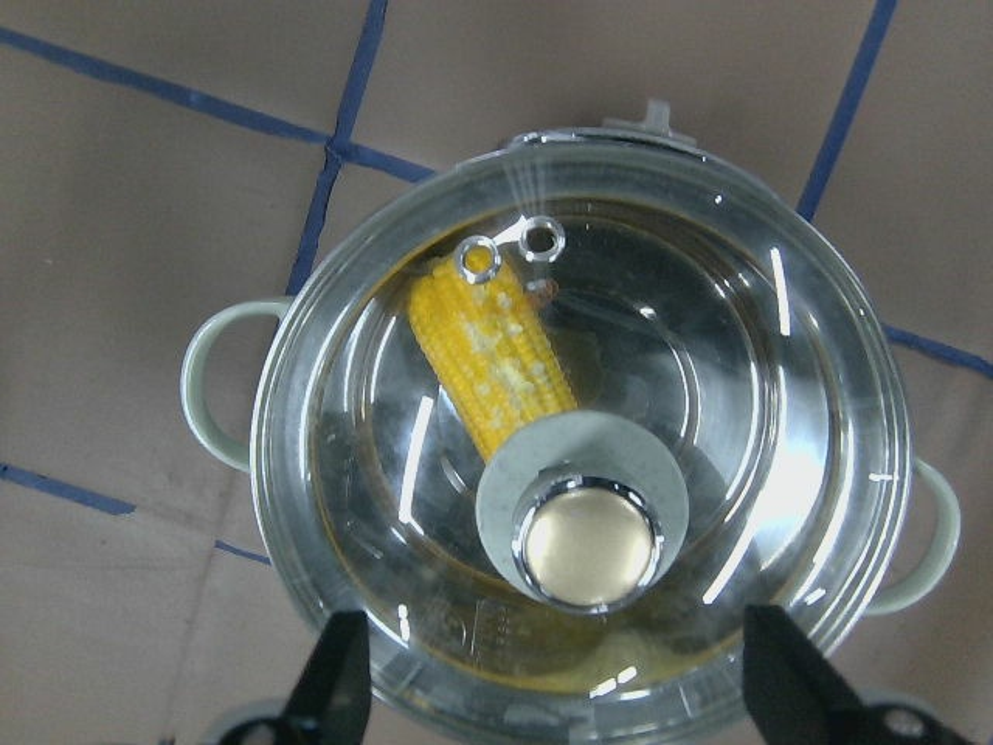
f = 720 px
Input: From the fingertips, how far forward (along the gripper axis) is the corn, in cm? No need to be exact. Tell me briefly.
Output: Around 14 centimetres forward.
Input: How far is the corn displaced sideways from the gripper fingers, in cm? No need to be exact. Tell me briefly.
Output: 2 centimetres to the left.
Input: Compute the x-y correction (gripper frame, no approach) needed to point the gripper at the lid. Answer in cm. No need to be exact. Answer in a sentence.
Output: The offset is 1 centimetre to the right and 4 centimetres up.
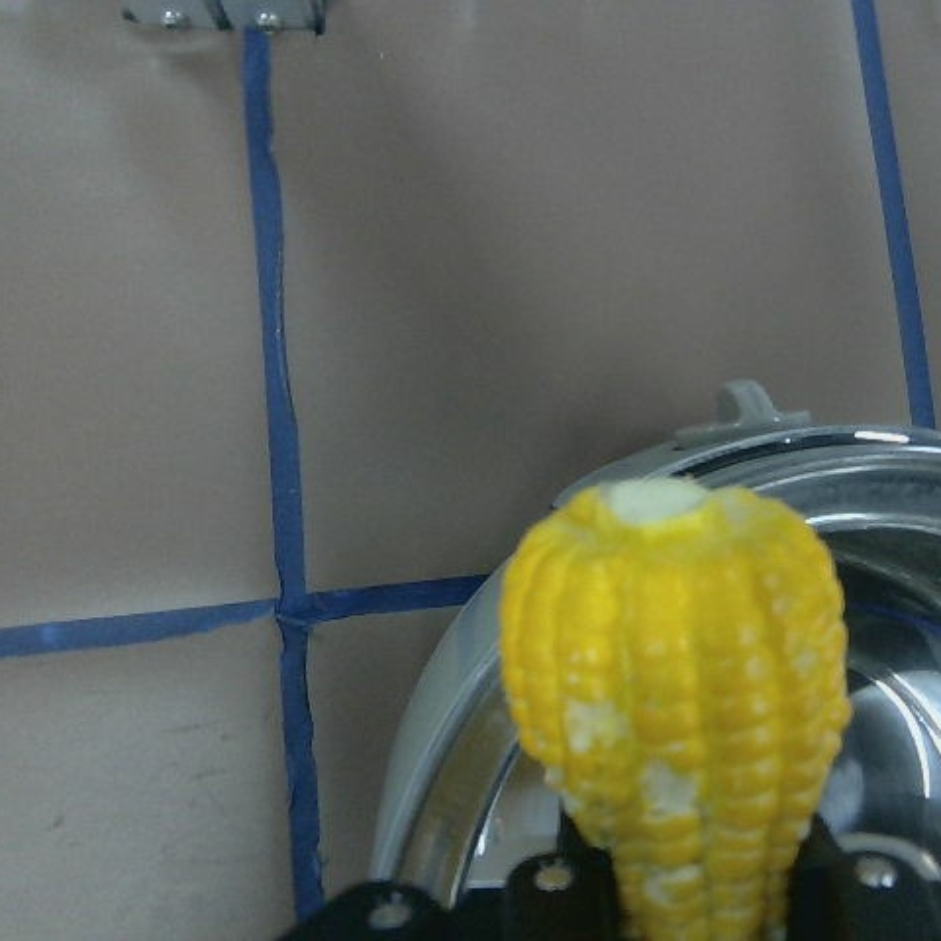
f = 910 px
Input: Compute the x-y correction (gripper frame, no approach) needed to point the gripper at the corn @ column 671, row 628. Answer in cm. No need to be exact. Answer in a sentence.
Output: The offset is 0 centimetres to the left and 4 centimetres up.
